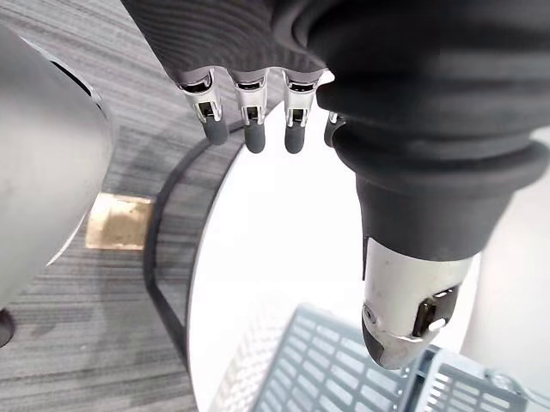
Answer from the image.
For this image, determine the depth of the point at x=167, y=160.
586 millimetres
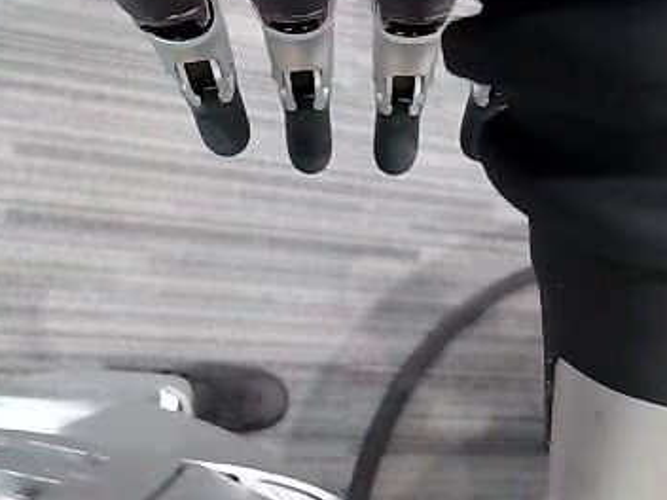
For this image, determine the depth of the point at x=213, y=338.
581 millimetres
